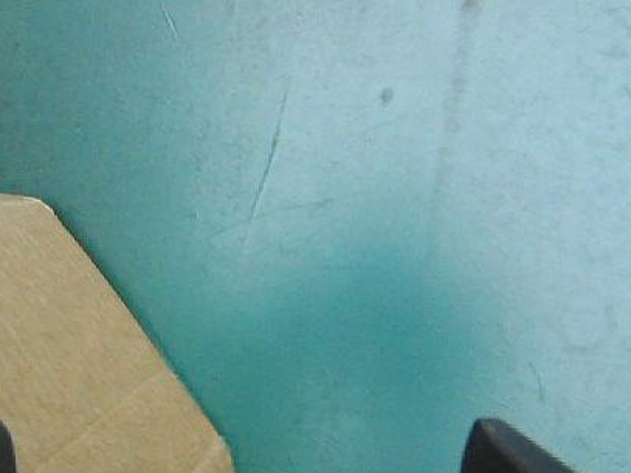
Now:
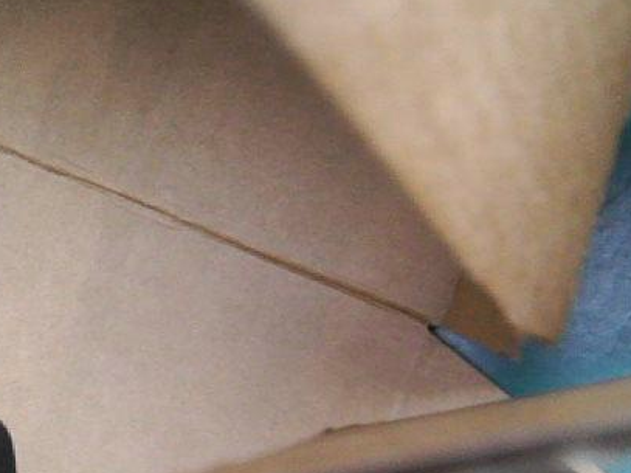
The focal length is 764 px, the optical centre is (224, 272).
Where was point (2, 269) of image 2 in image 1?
out of view
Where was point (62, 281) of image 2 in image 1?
out of view
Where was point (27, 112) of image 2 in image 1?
out of view
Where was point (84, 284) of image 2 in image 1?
out of view
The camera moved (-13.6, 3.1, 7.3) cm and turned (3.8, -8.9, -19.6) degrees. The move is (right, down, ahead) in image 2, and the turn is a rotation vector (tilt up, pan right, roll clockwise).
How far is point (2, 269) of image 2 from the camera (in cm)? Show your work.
Same point in image 1: out of view, so can't triangulate
Depth ≈ 26.8 cm
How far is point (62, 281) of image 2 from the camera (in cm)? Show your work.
Same point in image 1: out of view, so can't triangulate
Depth ≈ 25.9 cm
